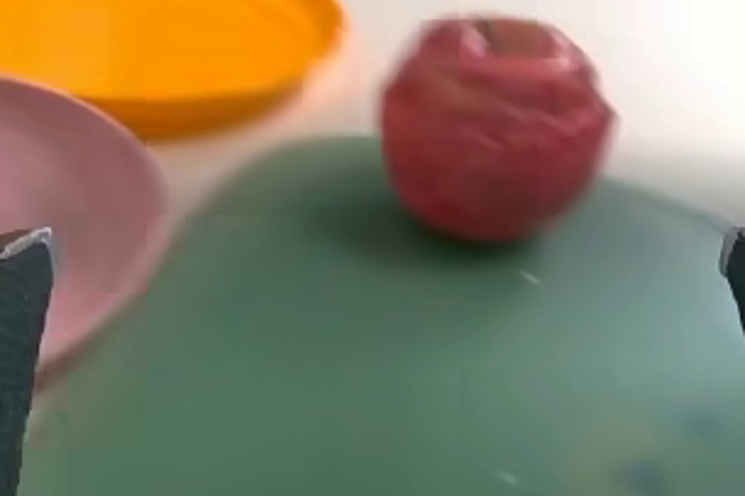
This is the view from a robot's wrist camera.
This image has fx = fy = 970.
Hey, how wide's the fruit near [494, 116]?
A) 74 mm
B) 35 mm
A)
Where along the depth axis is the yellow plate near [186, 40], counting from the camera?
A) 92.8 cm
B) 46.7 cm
B)
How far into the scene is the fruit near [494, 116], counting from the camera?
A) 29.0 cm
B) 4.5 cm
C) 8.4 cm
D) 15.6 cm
A)
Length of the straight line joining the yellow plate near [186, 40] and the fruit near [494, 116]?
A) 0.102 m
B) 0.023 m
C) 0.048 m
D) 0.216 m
D)
